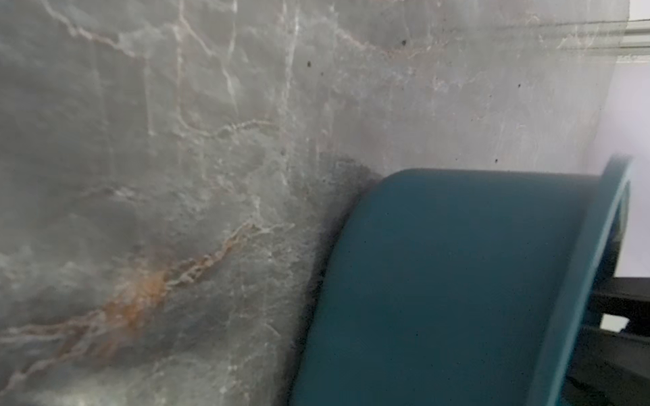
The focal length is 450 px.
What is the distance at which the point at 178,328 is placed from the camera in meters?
0.098

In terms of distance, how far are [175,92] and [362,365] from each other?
0.083 metres

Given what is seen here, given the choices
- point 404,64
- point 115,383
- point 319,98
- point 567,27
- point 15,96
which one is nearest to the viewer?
point 15,96

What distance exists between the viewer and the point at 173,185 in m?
0.091

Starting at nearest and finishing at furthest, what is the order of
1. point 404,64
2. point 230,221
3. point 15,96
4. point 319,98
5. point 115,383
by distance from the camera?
1. point 15,96
2. point 115,383
3. point 230,221
4. point 319,98
5. point 404,64

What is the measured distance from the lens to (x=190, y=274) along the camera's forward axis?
0.323ft

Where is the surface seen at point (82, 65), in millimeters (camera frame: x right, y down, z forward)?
(-40, -21, 71)

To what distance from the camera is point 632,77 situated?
74.9cm

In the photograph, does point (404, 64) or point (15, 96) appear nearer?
point (15, 96)

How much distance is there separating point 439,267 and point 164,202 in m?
0.074

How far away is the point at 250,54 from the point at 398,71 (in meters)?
0.075

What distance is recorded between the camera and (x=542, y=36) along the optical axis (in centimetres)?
32.6

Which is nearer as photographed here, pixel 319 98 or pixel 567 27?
pixel 319 98

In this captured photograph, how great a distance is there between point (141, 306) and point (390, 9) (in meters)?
0.116

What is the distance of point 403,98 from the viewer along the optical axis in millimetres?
174

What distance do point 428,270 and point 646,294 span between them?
10.6 cm

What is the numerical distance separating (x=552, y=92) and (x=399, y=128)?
0.255 metres

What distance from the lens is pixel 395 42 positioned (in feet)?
0.532

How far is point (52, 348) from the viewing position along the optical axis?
72 mm

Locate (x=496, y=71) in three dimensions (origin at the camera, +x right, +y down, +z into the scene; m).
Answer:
(0.083, -0.061, 0.259)

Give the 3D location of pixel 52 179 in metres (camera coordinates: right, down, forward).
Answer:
(-0.045, -0.004, 0.069)

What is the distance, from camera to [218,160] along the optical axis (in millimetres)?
101

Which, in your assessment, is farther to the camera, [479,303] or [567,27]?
[567,27]
